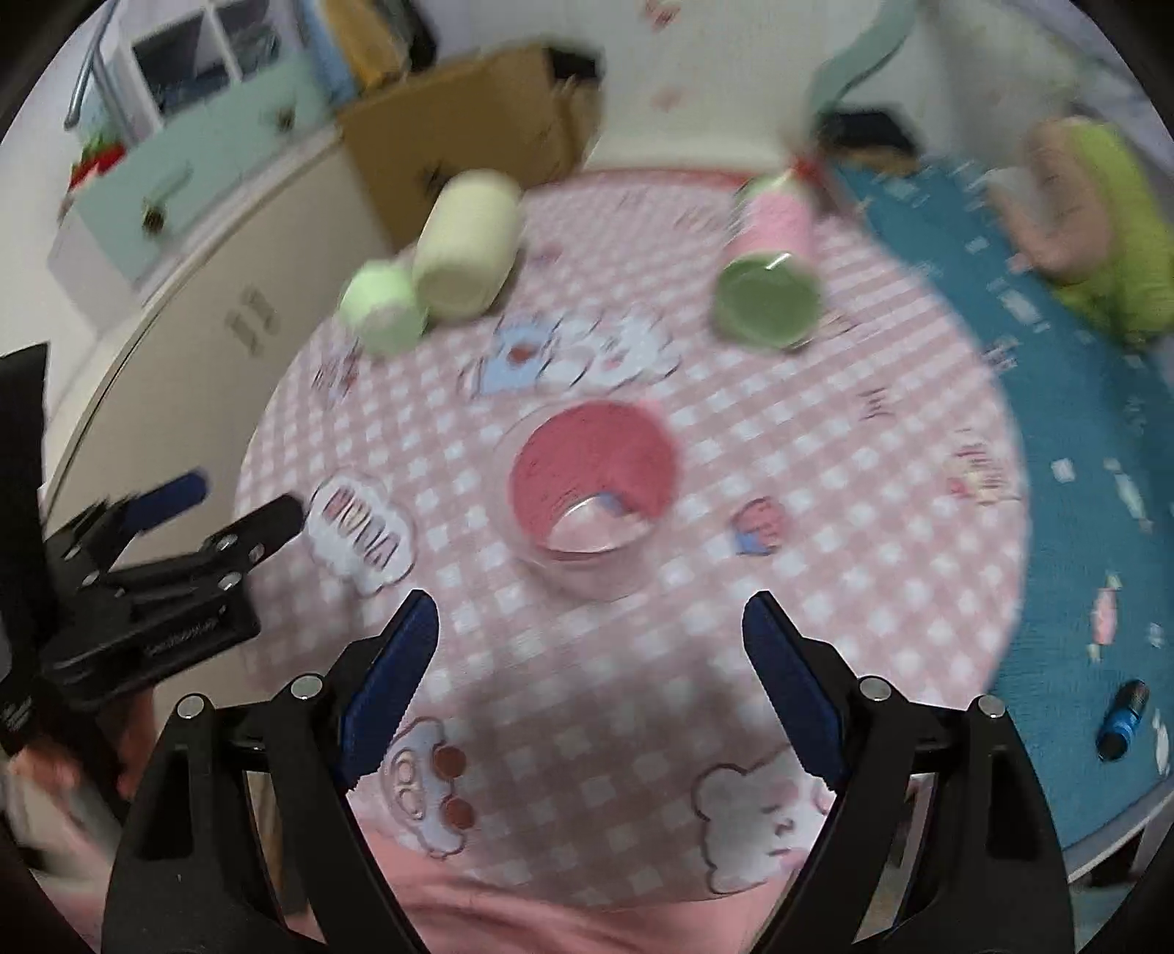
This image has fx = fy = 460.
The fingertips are seven centimetres off the table.
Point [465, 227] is seven centimetres above the table.
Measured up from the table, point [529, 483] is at six centimetres.
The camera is twenty centimetres above the table.
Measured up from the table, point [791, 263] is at six centimetres.
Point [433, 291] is four centimetres above the table.
